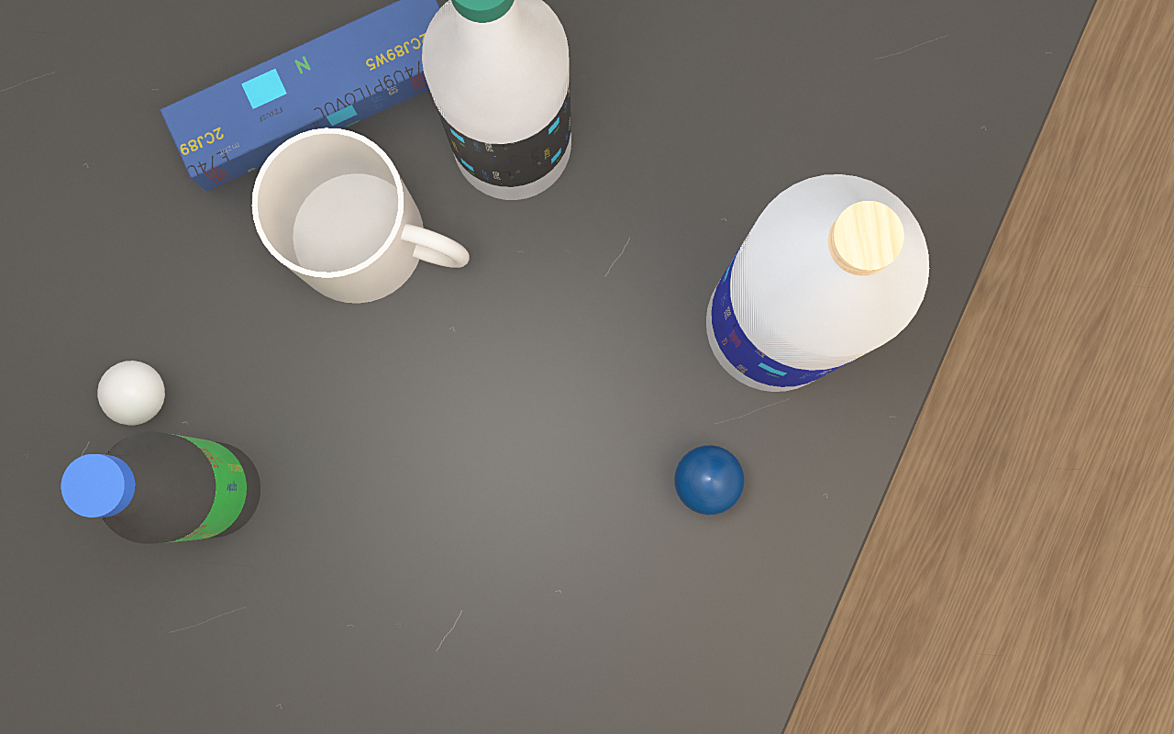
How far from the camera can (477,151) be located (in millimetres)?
834

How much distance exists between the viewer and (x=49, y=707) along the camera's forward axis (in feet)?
3.034

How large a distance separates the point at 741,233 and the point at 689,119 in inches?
3.19

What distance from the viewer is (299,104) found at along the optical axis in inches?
36.15

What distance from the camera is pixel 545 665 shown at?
92.8 centimetres

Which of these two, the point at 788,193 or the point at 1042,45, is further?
the point at 1042,45

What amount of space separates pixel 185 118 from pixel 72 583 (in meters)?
0.297

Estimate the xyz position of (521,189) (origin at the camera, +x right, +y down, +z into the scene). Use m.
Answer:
(-0.041, -0.110, 0.926)

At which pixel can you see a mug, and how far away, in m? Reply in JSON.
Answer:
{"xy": [344, 216], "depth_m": 0.949}

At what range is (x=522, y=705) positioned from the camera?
36.45 inches

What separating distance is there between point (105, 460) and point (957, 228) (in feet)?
1.777

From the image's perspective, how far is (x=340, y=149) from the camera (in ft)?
2.904

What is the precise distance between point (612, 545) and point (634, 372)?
11.0cm

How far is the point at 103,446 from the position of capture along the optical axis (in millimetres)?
940

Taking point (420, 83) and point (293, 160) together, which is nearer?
point (293, 160)

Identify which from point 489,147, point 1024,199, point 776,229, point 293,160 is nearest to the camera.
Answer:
point 776,229

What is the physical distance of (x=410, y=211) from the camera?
87.7cm

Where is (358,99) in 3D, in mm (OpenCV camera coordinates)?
(-141, -164, 919)
